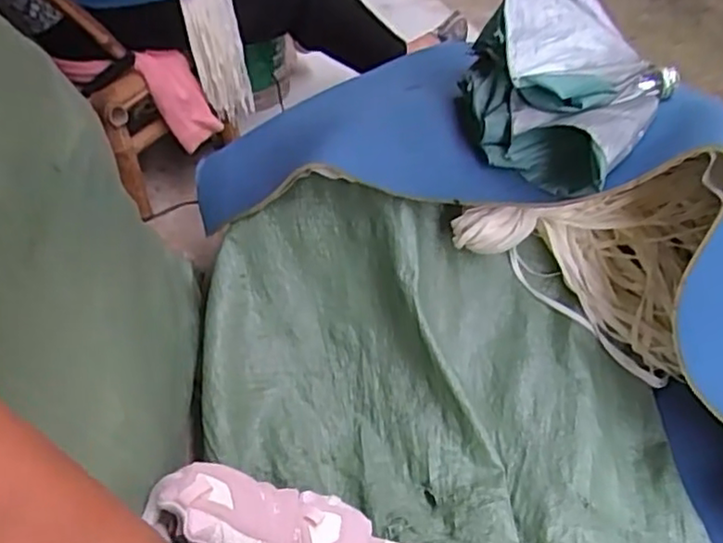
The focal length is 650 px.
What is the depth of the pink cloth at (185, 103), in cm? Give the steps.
Edge pixels: (136, 52), (193, 153)
Real size ≈ 19.9 cm
Apparent size = √((193 − 136)² + (153 − 52)²) = 116 px
Distance = focal length × real size / apparent size = 650 × 19.9 / 116 = 111.5 cm
